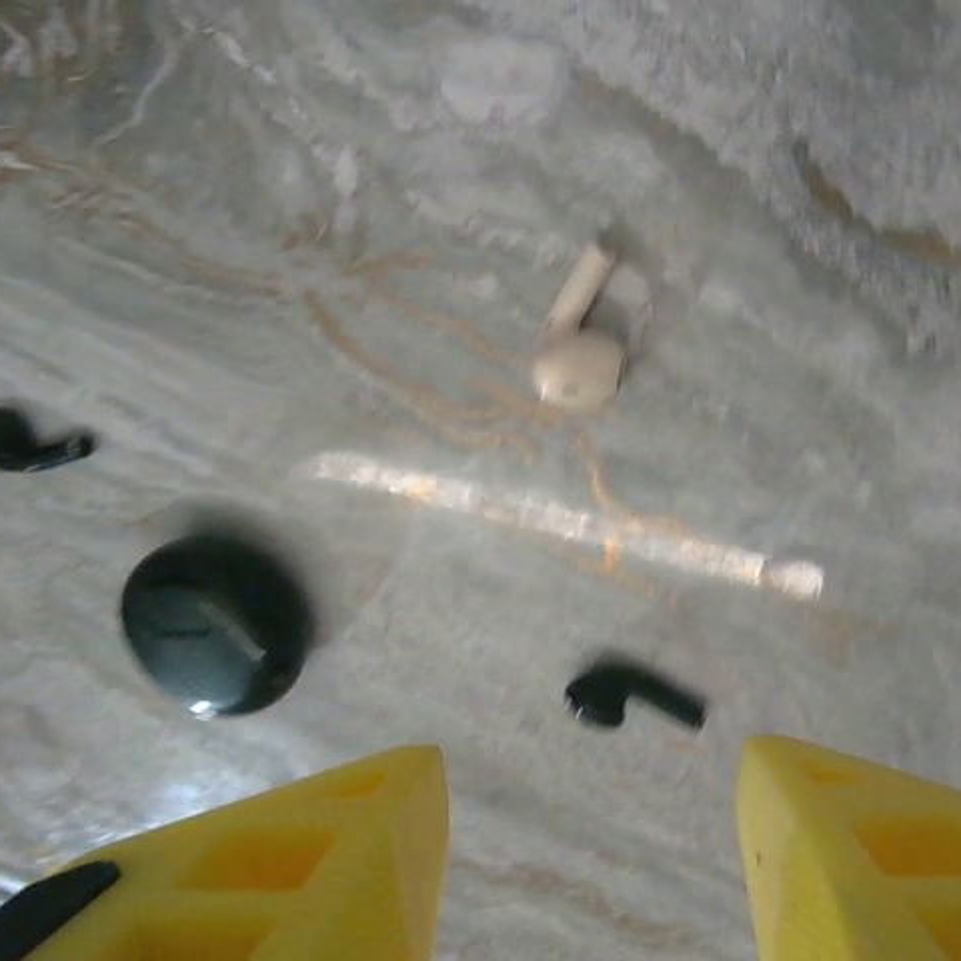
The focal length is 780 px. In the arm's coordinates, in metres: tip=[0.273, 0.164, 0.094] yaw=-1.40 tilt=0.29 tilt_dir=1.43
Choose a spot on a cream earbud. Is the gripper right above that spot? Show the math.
Cream earbud: at (577, 369)
Where the gripper would land: (692, 520)
Error right in the image ≈ -0.022 m
Error up in the image ≈ 0.033 m
Image right, in the arm's axes = (cos(yaw), sin(yaw)) = (cos(-1.40), sin(-1.40)) = (0.170, -0.985)
Image up, in the arm's axes = (-sin(yaw), cos(yaw)) = (0.985, 0.170)
Move = error right × image right + error up × image up = -0.022 × (0.170, -0.985) + 0.033 × (0.985, 0.170) = (0.029, 0.027) m
Goal = tip + move = (0.273, 0.164) + (0.029, 0.027) = (0.302, 0.191) m
Distance to move = √(0.029² + 0.027²) = 0.040 m
Lined up (within 0.02 m)? 0.040 ≥ 0.02, so no
